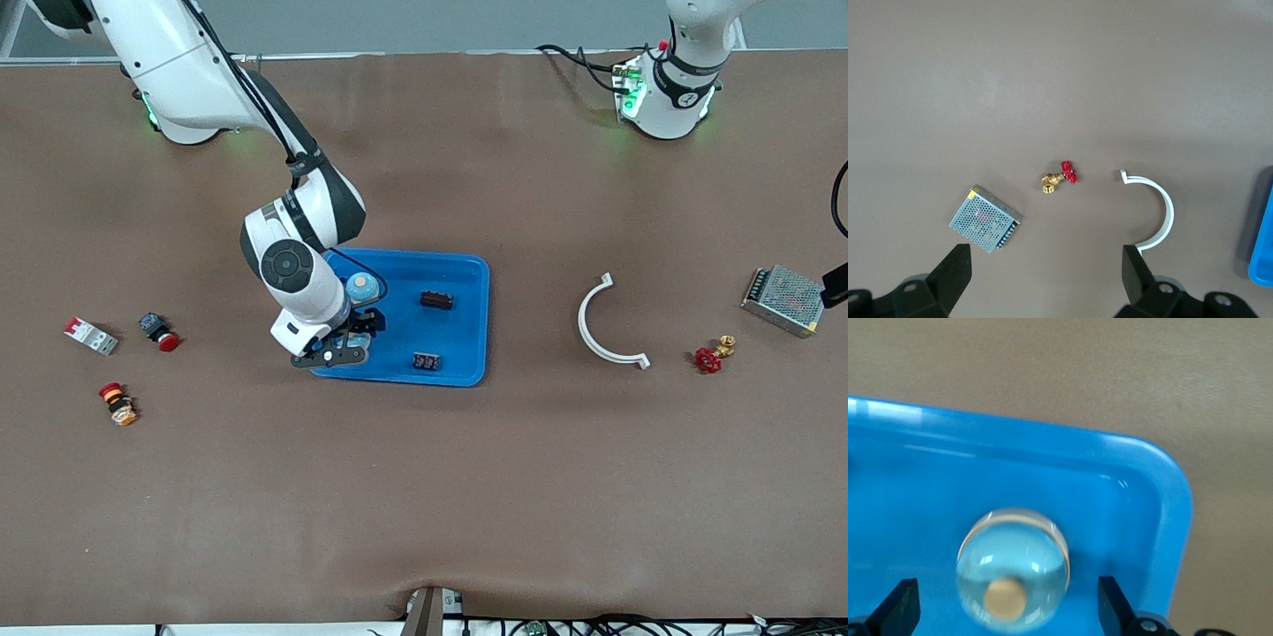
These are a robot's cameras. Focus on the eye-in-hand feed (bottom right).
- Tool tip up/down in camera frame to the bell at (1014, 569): up
